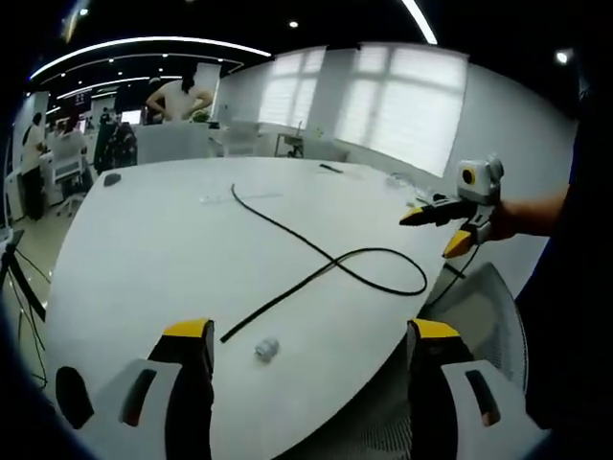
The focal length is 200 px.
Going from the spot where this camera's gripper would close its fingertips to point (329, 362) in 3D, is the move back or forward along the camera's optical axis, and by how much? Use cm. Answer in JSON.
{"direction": "forward", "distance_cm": 11.8}

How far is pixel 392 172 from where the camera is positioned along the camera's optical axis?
2450 mm

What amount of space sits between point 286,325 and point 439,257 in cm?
57.0

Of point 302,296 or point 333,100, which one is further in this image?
point 333,100

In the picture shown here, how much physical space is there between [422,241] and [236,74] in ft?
23.58

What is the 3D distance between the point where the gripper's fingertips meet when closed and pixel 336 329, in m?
0.20

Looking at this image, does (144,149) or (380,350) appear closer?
(380,350)

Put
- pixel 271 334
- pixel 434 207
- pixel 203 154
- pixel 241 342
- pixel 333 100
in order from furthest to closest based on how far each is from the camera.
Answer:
pixel 333 100 > pixel 203 154 > pixel 434 207 > pixel 271 334 > pixel 241 342

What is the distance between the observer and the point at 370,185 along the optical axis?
126.9cm

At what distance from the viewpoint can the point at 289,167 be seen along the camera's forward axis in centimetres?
117.9

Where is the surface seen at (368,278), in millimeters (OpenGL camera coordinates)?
(126, -99, -417)

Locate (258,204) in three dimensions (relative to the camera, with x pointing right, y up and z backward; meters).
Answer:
(-0.161, 0.087, -0.614)

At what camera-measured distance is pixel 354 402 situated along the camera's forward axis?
0.19m

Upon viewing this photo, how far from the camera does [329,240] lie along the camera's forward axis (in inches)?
20.63

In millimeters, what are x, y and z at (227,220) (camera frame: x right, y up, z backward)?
(-210, 30, -489)

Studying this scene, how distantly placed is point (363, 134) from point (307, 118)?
4.056 feet

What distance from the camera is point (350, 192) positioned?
0.98 m

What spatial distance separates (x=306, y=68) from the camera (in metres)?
3.02

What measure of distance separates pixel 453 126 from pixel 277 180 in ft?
7.45

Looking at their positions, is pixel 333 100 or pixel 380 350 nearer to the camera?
pixel 380 350

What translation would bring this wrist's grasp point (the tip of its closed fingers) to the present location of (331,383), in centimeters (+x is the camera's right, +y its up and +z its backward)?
(2.5, -13.4, -8.9)

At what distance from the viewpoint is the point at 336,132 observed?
9.680 feet

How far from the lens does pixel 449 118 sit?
1707 millimetres

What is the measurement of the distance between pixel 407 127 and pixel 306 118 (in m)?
1.91

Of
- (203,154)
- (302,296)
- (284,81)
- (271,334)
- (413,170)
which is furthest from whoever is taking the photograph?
(284,81)

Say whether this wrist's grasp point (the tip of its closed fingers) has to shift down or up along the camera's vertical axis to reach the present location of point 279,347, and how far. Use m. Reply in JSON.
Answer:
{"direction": "down", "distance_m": 0.096}

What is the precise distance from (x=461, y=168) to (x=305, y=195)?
0.60 m
